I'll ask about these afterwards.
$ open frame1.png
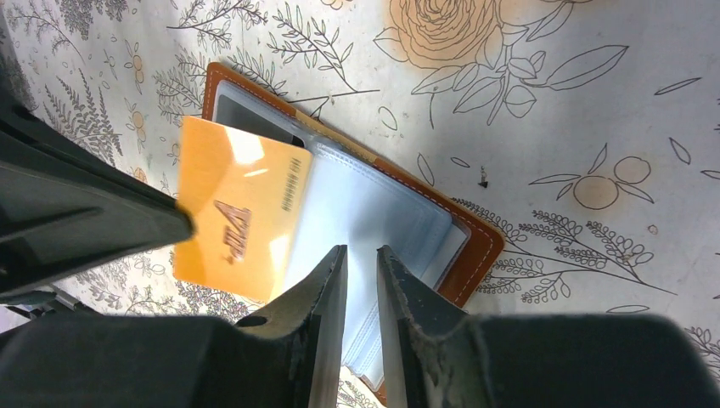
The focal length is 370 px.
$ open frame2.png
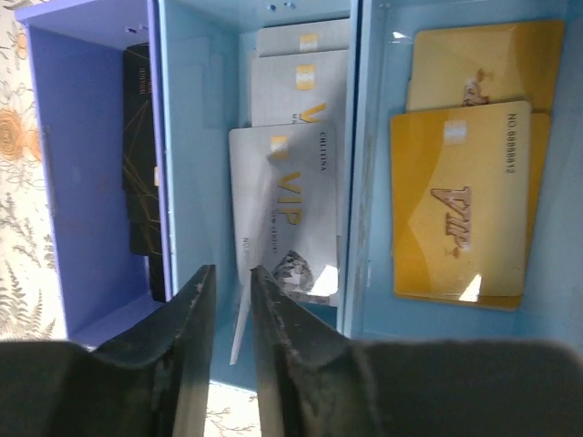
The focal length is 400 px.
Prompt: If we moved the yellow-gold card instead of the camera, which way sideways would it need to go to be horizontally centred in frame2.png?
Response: Left.

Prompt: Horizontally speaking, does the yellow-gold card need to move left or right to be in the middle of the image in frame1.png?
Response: Right.

